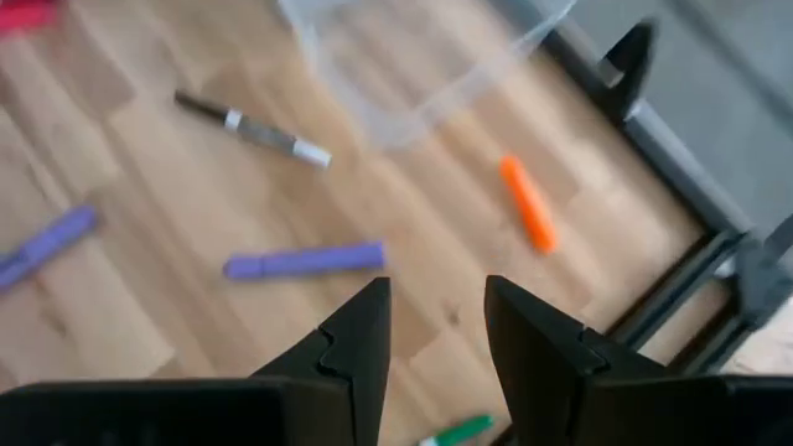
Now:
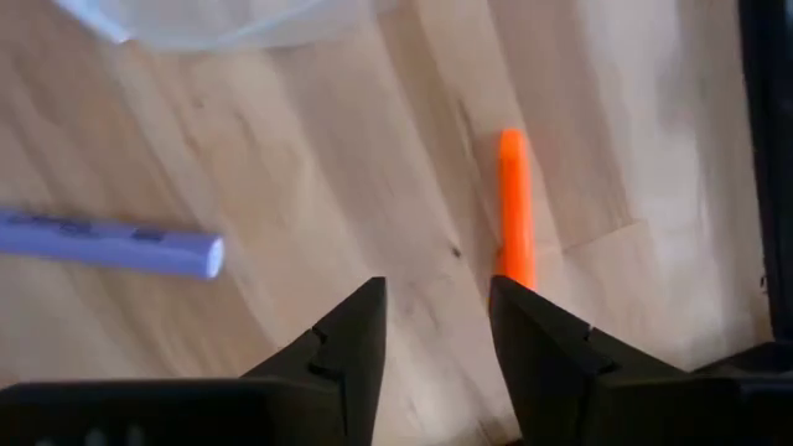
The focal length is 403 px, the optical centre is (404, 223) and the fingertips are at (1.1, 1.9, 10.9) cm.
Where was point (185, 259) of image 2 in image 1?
[366, 255]
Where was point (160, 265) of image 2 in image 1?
[357, 258]
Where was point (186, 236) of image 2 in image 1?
[364, 245]
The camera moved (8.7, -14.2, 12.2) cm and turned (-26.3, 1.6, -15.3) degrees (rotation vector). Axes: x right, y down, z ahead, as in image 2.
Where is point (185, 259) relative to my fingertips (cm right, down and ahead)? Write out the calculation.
Same point in image 1: (366, 255)
Lens distortion: small
Without the rotation = (366, 255) rotated by (26.3, -1.6, 15.3) degrees = (370, 50)
Shift in y = 50 - 259 = -209 px
Pixels from centre = 50 - 223 = -173 px
Depth = (focal length * move down - pixels from centre * move ahead) / shift = (403 * (-14.2) - (-173) * 12.2) / (-209) = (-5722.6 - (-2110.6)) / (-209) = -3612 / (-209) = 17.3 cm
Right of the camera = (x - centre x) * depth / focal length = (185 - 404) * 17.3 / 403 = -9.4 cm
Down from the camera = (y - centre y) * depth / focal length = (259 - 223) * 17.3 / 403 = 1.5 cm
Offset = (right, down, depth) - fingertips = (-9.4, 1.5, 17.3) - (1.1, 1.9, 10.9) = (-10.5, -0.4, 6.4) cm
Between the fingers? no
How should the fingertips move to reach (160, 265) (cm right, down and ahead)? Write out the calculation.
Same point in image 1: (357, 258)
Lens distortion: small
Without the rotation = (357, 258) rotated by (26.3, -1.6, 15.3) degrees = (360, 51)
Shift in y = 51 - 265 = -214 px
Pixels from centre = 51 - 223 = -172 px
Depth = (focal length * move down - pixels from centre * move ahead) / shift = (403 * (-14.2) - (-172) * 12.2) / (-214) = (-5722.6 - (-2098.4)) / (-214) = -3624.2 / (-214) = 16.9 cm
Right of the camera = (x - centre x) * depth / focal length = (160 - 404) * 16.9 / 403 = -10.2 cm
Down from the camera = (y - centre y) * depth / focal length = (265 - 223) * 16.9 / 403 = 1.8 cm
Offset = (right, down, depth) - fingertips = (-10.2, 1.8, 16.9) - (1.1, 1.9, 10.9) = (-11.3, -0.1, 6.0) cm
Between the fingers? no
